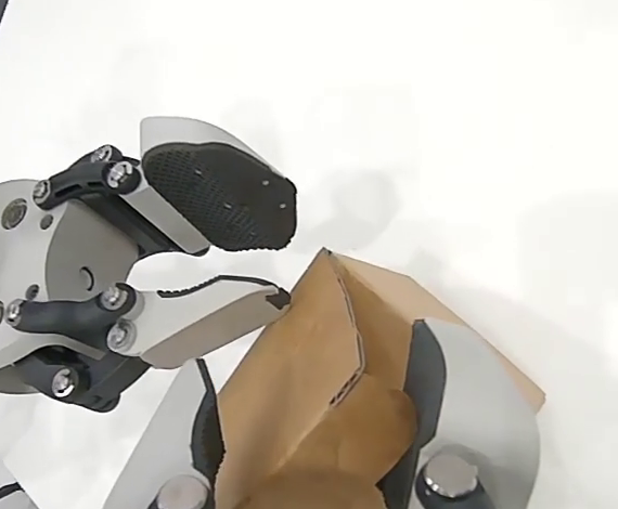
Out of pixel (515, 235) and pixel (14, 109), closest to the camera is pixel (515, 235).
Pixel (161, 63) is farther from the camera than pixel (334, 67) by 5.9 cm.
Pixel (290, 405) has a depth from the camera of 12.4 cm.
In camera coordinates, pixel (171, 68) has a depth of 34.0 cm.
